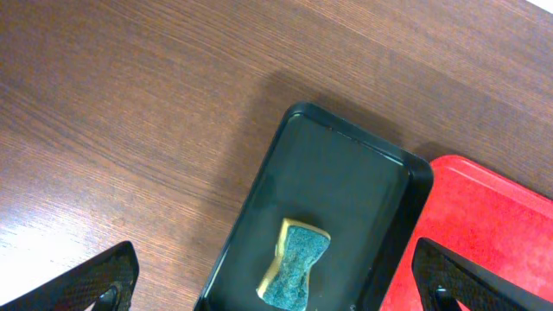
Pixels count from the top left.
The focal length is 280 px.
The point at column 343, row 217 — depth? around 34.3 centimetres
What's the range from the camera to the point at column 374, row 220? around 34.7 centimetres
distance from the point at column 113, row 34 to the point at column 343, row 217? around 34.8 centimetres
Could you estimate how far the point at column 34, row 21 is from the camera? around 31.4 centimetres
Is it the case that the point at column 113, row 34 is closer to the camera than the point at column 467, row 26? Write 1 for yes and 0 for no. 1
